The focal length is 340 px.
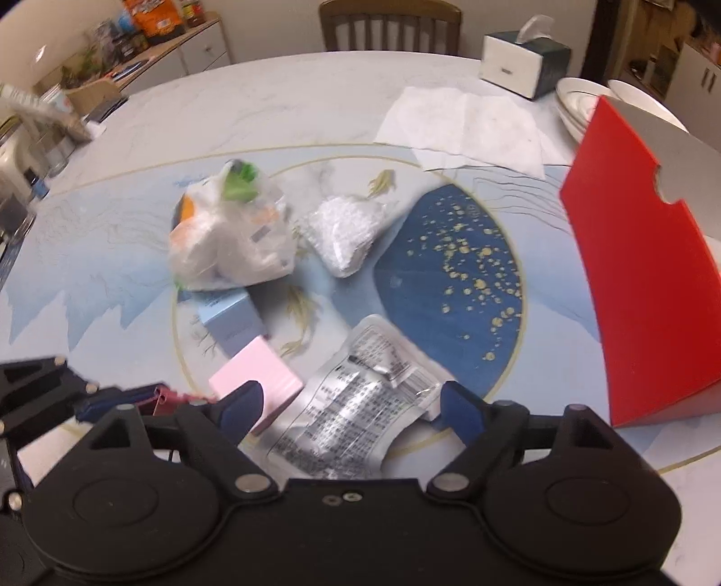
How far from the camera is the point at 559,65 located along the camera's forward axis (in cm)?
31.8

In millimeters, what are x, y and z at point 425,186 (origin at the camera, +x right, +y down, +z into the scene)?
(58, -99, 257)

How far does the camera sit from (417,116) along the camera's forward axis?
31.0 cm

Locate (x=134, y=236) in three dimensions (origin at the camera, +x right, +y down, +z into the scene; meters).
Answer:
(-0.204, -0.067, 0.260)

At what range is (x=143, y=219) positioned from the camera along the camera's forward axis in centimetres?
27.0

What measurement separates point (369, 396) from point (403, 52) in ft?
1.759

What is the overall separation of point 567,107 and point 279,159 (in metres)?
0.303

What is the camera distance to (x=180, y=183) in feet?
0.953

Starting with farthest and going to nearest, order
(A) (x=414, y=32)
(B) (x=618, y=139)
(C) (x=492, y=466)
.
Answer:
(A) (x=414, y=32), (B) (x=618, y=139), (C) (x=492, y=466)

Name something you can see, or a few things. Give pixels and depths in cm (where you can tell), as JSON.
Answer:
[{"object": "red container", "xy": [649, 288]}, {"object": "silver foil pouch", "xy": [356, 401], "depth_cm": 13.4}, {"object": "tissue box", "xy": [523, 67], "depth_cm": 30.5}]

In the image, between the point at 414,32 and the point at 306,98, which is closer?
the point at 306,98

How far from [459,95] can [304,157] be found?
0.209 m

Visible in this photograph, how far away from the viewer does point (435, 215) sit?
0.241 metres

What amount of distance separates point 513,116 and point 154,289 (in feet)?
1.331

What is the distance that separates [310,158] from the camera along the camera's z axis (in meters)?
0.286

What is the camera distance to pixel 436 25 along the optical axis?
736 mm

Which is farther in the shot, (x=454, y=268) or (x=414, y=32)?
(x=414, y=32)

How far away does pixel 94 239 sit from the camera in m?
0.268
